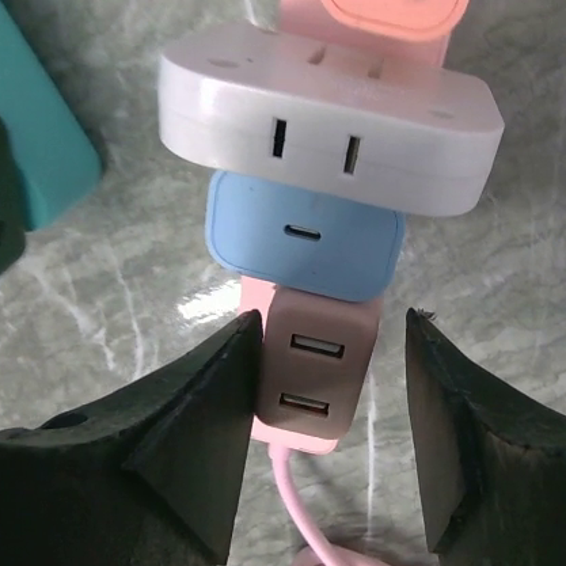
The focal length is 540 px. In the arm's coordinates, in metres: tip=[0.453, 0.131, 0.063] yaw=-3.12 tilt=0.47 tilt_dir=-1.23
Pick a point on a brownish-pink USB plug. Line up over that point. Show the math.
Brownish-pink USB plug: at (314, 371)
Going straight down, the gripper lands at: (332, 326)
Offset right in the image ≈ 0.000 m
Offset up in the image ≈ 0.001 m
Image right, in the arm's axes = (cos(yaw), sin(yaw)) = (cos(-3.12), sin(-3.12)) = (-1.000, -0.022)
Image up, in the arm's axes = (-sin(yaw), cos(yaw)) = (0.022, -1.000)
Move = offset right × image right + offset up × image up = 0.000 × (-1.000, -0.022) + 0.001 × (0.022, -1.000) = (0.000, -0.001) m
Target = tip + move = (0.453, 0.131) + (0.000, -0.001) = (0.453, 0.130) m
Distance to move = √(0.000² + (-0.001)²) = 0.001 m
Already lined up (within 0.02 m)? 0.001 < 0.02, so yes
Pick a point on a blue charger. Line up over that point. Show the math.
Blue charger: at (304, 235)
Going straight down, the gripper lands at: (332, 326)
Offset right in the image ≈ -0.001 m
Offset up in the image ≈ 0.035 m
Image right, in the arm's axes = (cos(yaw), sin(yaw)) = (cos(-3.12), sin(-3.12)) = (-1.000, -0.022)
Image up, in the arm's axes = (-sin(yaw), cos(yaw)) = (0.022, -1.000)
Move = offset right × image right + offset up × image up = -0.001 × (-1.000, -0.022) + 0.035 × (0.022, -1.000) = (0.002, -0.035) m
Target = tip + move = (0.453, 0.131) + (0.002, -0.035) = (0.455, 0.096) m
Distance to move = √(0.002² + (-0.035)²) = 0.035 m
Already lined up (within 0.02 m)? 0.035 ≥ 0.02, so no
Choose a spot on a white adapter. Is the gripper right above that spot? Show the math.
White adapter: at (326, 122)
Going straight down, the gripper lands at: (332, 326)
Offset right in the image ≈ 0.007 m
Offset up in the image ≈ 0.062 m
Image right, in the arm's axes = (cos(yaw), sin(yaw)) = (cos(-3.12), sin(-3.12)) = (-1.000, -0.022)
Image up, in the arm's axes = (-sin(yaw), cos(yaw)) = (0.022, -1.000)
Move = offset right × image right + offset up × image up = 0.007 × (-1.000, -0.022) + 0.062 × (0.022, -1.000) = (-0.006, -0.062) m
Target = tip + move = (0.453, 0.131) + (-0.006, -0.062) = (0.447, 0.069) m
Distance to move = √((-0.006)² + (-0.062)²) = 0.062 m
Lined up (within 0.02 m)? 0.062 ≥ 0.02, so no
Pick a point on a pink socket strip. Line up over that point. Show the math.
Pink socket strip: at (300, 3)
Going straight down, the gripper lands at: (332, 326)
Offset right in the image ≈ -0.010 m
Offset up in the image ≈ 0.082 m
Image right, in the arm's axes = (cos(yaw), sin(yaw)) = (cos(-3.12), sin(-3.12)) = (-1.000, -0.022)
Image up, in the arm's axes = (-sin(yaw), cos(yaw)) = (0.022, -1.000)
Move = offset right × image right + offset up × image up = -0.010 × (-1.000, -0.022) + 0.082 × (0.022, -1.000) = (0.012, -0.082) m
Target = tip + move = (0.453, 0.131) + (0.012, -0.082) = (0.465, 0.049) m
Distance to move = √(0.012² + (-0.082)²) = 0.083 m
Already lined up (within 0.02 m)? 0.083 ≥ 0.02, so no
